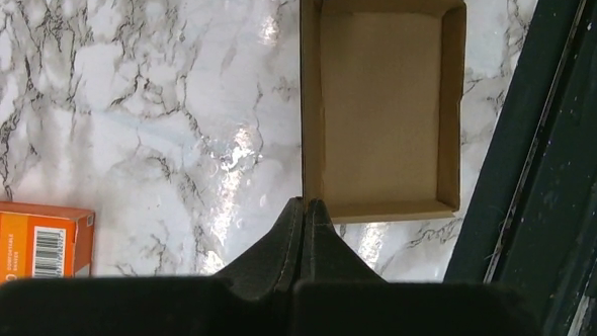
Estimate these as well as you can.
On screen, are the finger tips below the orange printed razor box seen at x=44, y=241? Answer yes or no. No.
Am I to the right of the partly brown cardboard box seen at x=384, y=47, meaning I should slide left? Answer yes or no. no
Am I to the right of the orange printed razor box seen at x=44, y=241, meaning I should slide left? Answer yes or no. yes
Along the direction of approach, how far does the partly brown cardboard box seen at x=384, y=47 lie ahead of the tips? In the gripper's forward direction, the gap from the tips to the partly brown cardboard box seen at x=384, y=47 measures 5.2 in.
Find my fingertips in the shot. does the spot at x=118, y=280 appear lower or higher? The spot at x=118, y=280 is lower in the shot.
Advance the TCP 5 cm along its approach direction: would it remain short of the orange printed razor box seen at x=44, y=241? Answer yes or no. no
